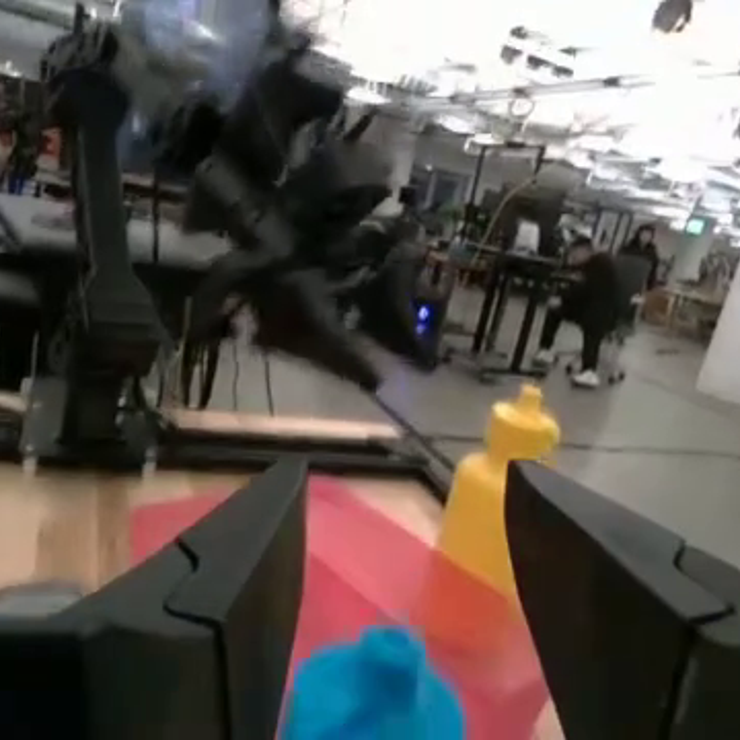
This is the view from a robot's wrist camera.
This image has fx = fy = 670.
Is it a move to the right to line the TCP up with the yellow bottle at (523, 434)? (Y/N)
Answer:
Y
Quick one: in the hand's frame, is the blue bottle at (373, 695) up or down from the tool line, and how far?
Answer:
down by 7.6 cm
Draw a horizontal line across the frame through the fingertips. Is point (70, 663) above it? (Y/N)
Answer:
N
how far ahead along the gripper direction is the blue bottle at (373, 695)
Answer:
approximately 3.0 cm
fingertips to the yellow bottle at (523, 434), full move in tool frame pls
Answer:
right by 11.0 cm, then down by 14.5 cm, then forward by 31.8 cm
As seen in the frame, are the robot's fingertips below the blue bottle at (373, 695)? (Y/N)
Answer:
N
